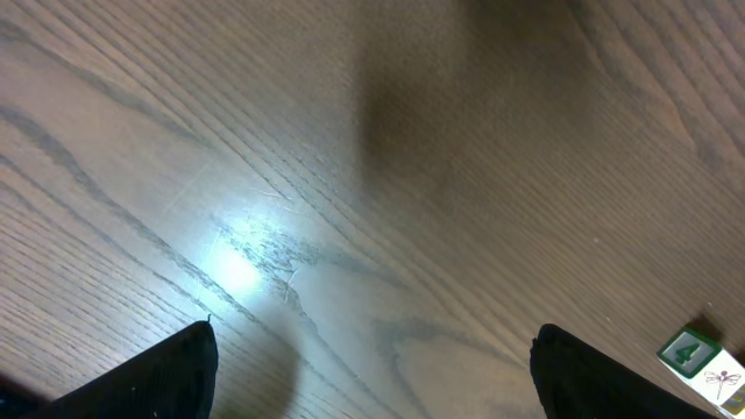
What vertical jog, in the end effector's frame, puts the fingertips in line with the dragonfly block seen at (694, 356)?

123 millimeters down.

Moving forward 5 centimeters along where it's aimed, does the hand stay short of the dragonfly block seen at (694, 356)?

Yes.

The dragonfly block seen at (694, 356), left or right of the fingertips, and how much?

211 millimeters right.

